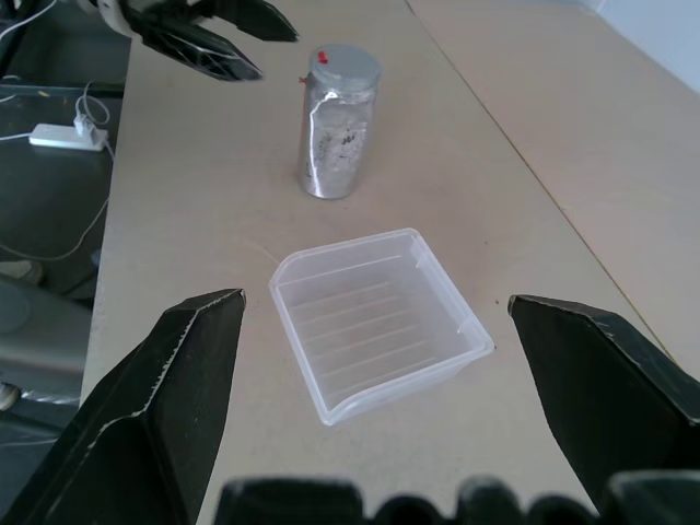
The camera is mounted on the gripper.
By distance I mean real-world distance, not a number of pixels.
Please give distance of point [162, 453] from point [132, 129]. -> 15 inches
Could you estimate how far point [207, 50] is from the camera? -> 12 inches
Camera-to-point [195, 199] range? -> 13 inches
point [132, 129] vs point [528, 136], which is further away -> point [528, 136]
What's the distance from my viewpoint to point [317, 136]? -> 13 inches
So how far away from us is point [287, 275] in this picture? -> 11 inches
